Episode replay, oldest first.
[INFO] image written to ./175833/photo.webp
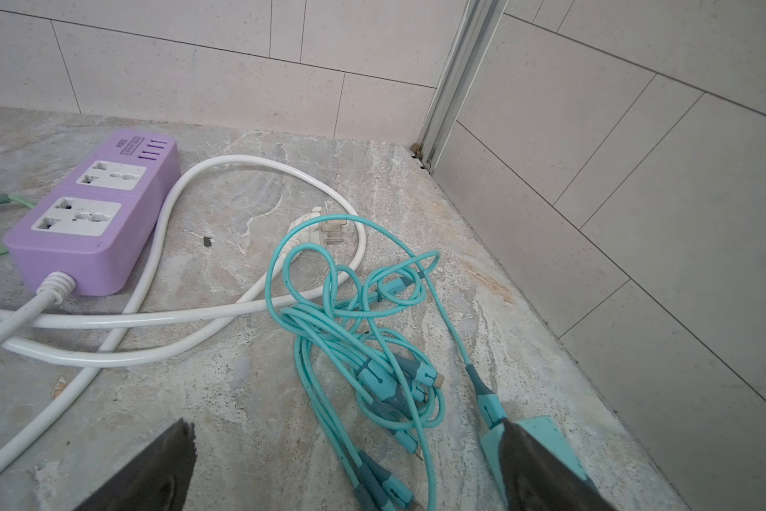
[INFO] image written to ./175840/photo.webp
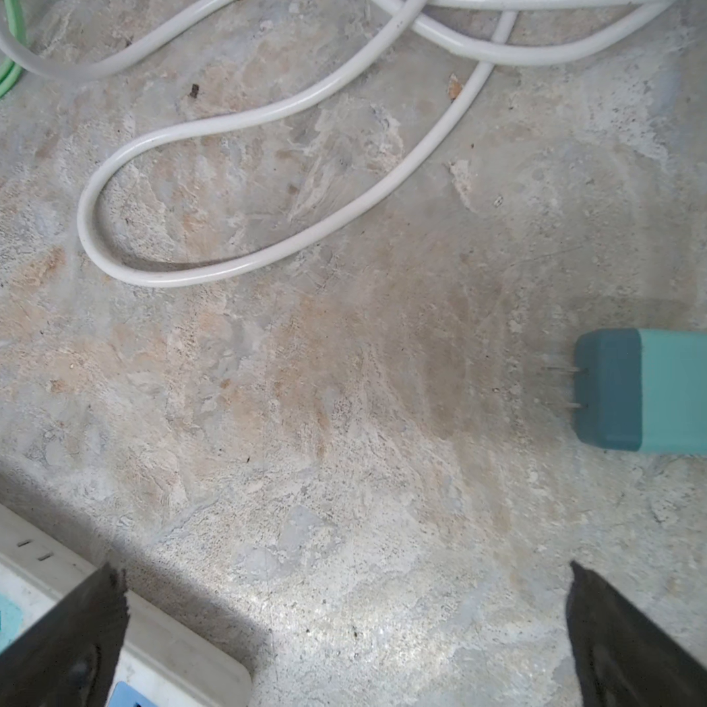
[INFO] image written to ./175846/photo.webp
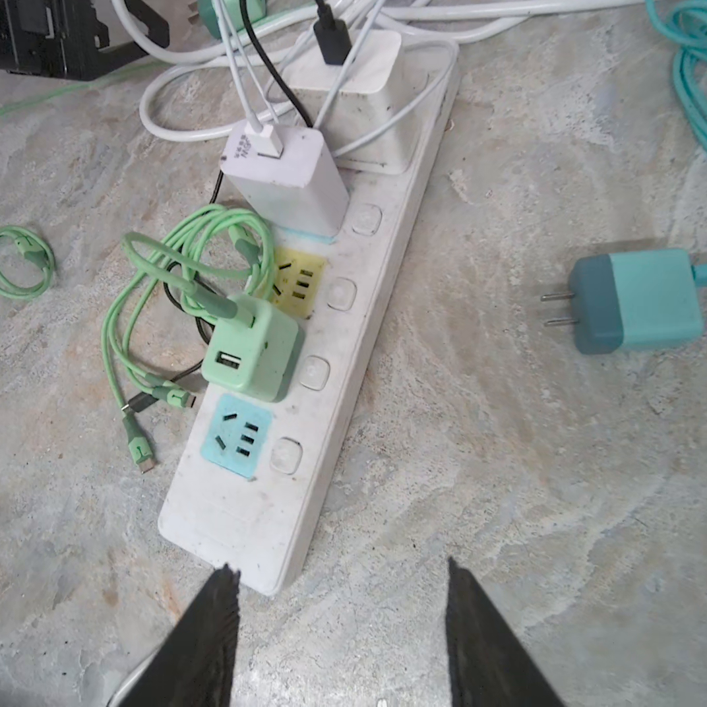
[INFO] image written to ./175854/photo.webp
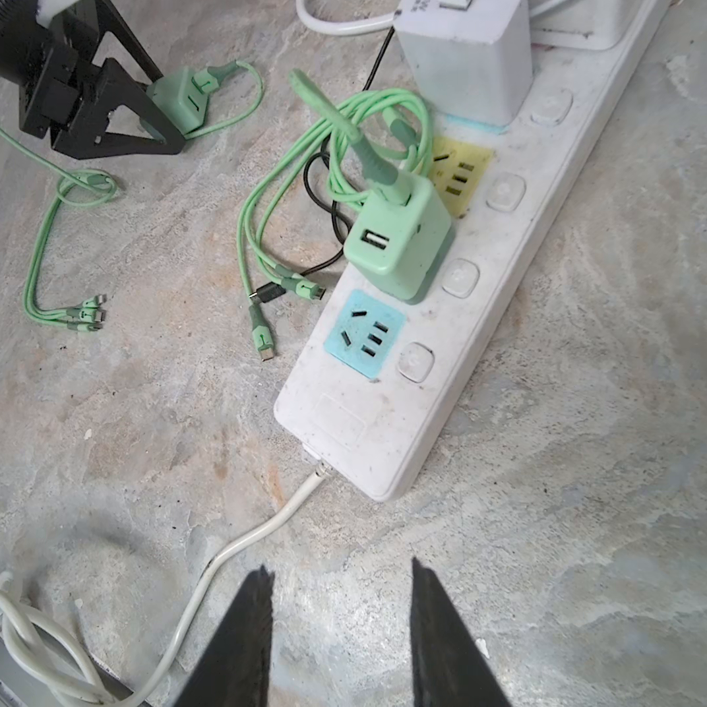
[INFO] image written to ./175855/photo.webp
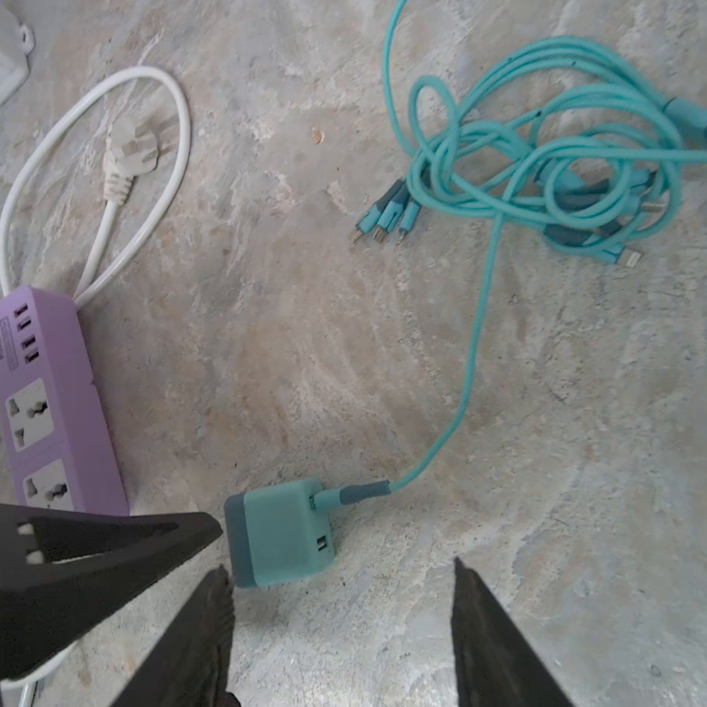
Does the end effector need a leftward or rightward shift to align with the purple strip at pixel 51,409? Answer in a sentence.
In the photo, the purple strip at pixel 51,409 is found to the left of the gripper.

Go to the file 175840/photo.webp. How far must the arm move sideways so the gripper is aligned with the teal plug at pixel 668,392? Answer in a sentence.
Lining my fingers up with the teal plug at pixel 668,392 takes a sideways move of 0.116 m to the right.

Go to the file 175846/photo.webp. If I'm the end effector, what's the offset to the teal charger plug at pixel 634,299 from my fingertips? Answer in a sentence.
To land the fingertips on the teal charger plug at pixel 634,299, translate the gripper 0.136 m to the right, 0.013 m up and 0.125 m forward.

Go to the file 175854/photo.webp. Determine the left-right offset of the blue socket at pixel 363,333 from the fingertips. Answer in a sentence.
The lateral offset of the blue socket at pixel 363,333 from the gripper fingertips is 0.014 m to the right.

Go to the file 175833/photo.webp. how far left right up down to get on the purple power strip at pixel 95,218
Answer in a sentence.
The in-plane displacement between the gripper axis and the purple power strip at pixel 95,218 amounts to 0.148 m to the left and 0.028 m up.

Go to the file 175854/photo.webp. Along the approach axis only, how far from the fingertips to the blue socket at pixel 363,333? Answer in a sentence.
For the fingertips to be even with the blue socket at pixel 363,333, the arm must advance 0.140 m.

